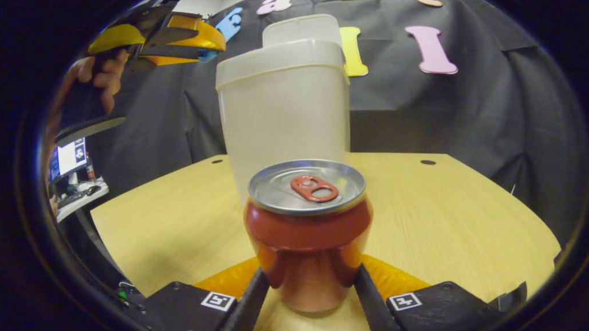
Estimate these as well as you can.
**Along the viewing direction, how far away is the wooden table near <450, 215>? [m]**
It's 0.217 meters away.

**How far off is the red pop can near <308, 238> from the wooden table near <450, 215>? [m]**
Around 0.303 meters.

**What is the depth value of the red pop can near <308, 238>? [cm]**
The depth is 6.9 centimeters.

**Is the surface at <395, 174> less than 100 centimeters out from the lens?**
yes

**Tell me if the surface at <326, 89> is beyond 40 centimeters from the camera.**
no

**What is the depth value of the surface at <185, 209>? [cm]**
It's roughly 36.5 centimeters from the lens.

